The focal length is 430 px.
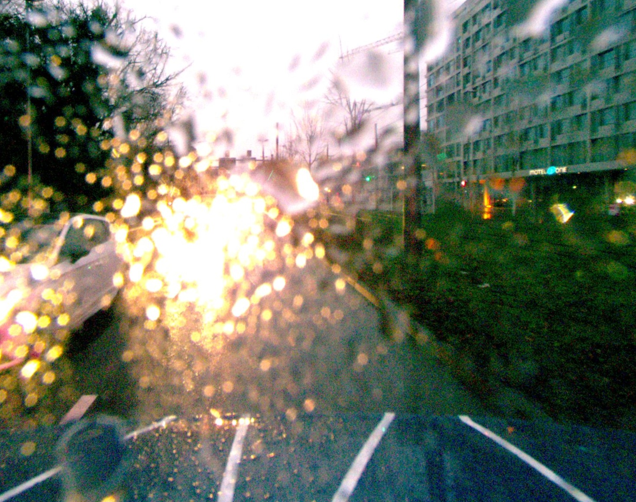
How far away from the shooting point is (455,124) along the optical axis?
7991 centimetres

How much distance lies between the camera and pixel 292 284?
330 inches

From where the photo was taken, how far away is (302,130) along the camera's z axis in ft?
75.5

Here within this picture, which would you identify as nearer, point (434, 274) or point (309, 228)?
point (434, 274)

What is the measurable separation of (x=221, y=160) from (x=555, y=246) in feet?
158

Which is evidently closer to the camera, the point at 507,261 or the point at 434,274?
the point at 434,274

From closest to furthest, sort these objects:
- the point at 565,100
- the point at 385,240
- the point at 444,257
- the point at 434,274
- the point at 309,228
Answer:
the point at 434,274 → the point at 444,257 → the point at 385,240 → the point at 309,228 → the point at 565,100

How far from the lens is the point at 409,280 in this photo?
26.6 ft

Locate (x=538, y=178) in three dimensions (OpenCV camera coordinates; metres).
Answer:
(27.57, -9.72, 59.89)

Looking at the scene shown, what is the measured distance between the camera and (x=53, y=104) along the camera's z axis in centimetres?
1569

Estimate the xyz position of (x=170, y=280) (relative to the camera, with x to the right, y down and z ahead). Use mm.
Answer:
(-3168, 627, 8660)

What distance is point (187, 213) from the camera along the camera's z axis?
69.4ft

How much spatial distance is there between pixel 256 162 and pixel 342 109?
4551 cm

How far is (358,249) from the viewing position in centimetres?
1266

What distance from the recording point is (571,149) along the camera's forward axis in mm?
51112

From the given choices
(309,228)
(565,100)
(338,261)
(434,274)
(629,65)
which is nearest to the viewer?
(434,274)

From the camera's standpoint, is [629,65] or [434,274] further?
[629,65]

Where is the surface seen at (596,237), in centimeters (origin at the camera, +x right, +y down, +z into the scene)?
(950, -59, 1694)

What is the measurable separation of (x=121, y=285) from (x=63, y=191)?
1396 centimetres

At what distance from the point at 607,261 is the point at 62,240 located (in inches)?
443

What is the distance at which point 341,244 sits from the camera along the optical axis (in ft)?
45.2

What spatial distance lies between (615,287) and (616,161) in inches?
1760

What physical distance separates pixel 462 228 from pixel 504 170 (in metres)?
47.9
